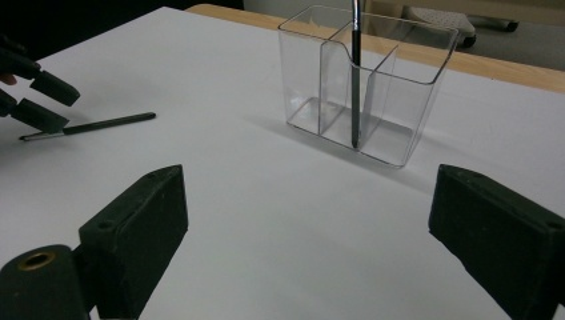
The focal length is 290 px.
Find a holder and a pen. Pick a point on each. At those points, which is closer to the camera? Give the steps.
Holder: pixel (407, 47), depth ≈ 23.9 cm
Pen: pixel (148, 116), depth ≈ 32.9 cm
Comparison: 23.9 < 32.9
Closer: holder
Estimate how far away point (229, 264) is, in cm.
20.4
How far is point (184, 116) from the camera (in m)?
0.330
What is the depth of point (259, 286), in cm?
19.2
